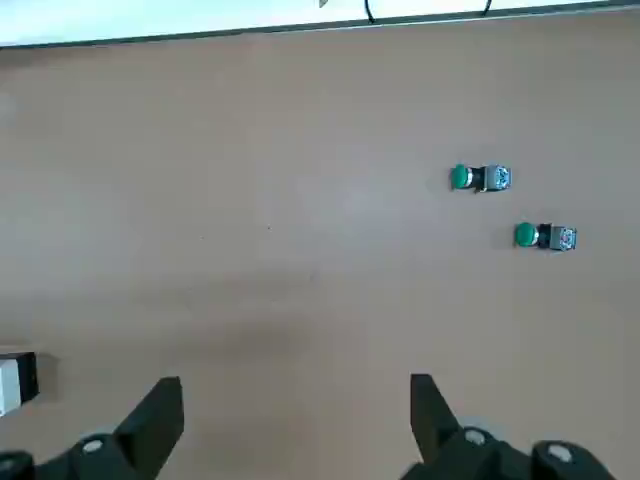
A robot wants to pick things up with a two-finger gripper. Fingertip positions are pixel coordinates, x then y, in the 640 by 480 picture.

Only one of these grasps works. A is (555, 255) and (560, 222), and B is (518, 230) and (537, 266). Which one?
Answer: A

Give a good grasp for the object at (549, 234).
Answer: [[538, 219], [557, 255]]

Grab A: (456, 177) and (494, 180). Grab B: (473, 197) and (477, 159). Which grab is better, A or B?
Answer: B

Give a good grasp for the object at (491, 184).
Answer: [[479, 197], [481, 160]]

